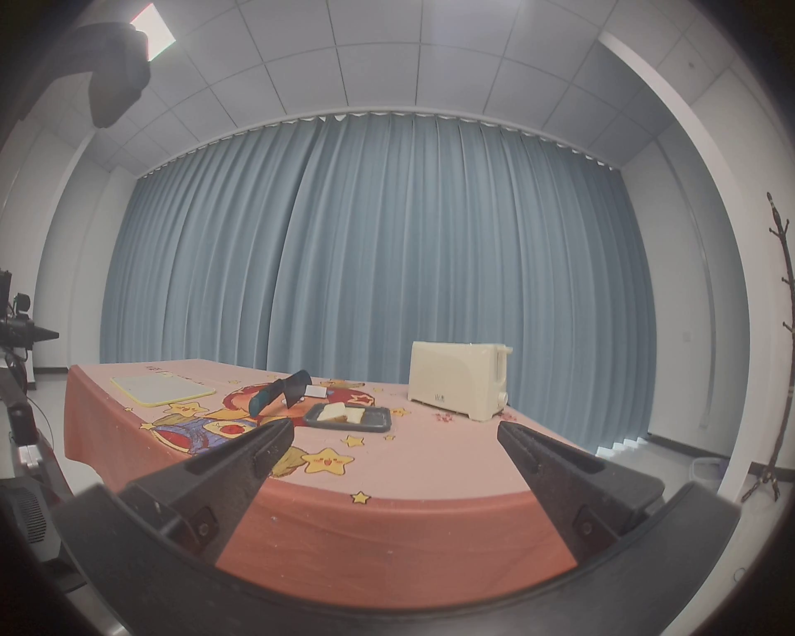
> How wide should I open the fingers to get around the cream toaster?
6.0 inches
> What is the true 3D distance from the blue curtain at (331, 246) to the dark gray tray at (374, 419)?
48.5 inches
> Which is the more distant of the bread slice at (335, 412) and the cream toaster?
the cream toaster
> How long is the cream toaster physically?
9.3 inches
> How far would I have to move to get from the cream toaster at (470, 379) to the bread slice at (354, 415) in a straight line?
9.6 inches
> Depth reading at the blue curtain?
53.2 inches
